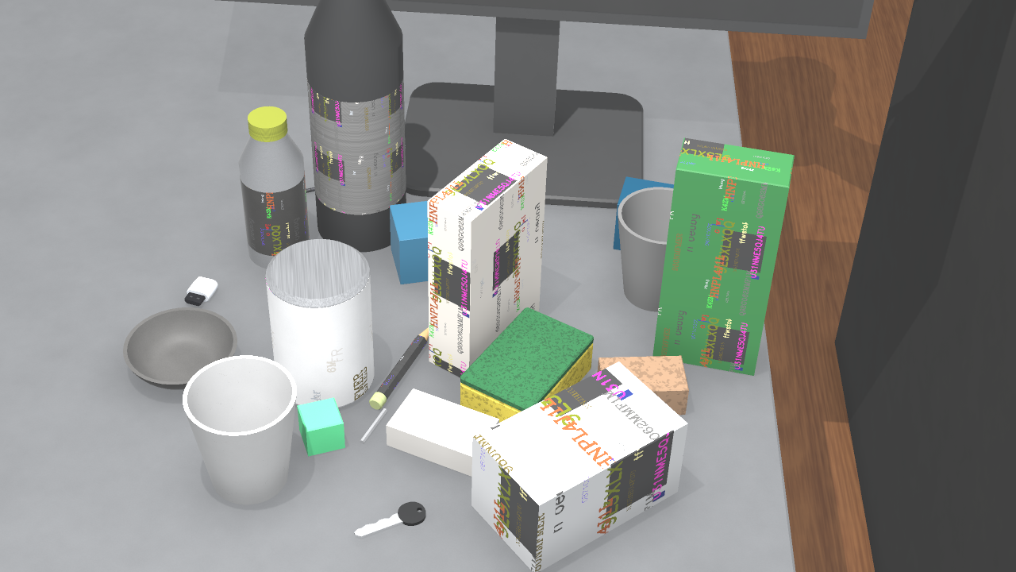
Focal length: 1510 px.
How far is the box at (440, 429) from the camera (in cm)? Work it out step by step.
Physical size: about 4.6 cm
Endpoints: (429, 460), (450, 402)
Size in pixels = sqrt((450 - 429)^2 + (460 - 402)^2) = 62 px
Depth = focal length * physical size / size in pixels = 1510 * 4.6 / 62 = 112.0 cm
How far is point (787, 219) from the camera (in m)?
2.48
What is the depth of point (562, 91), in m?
1.43
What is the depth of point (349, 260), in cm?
108.2
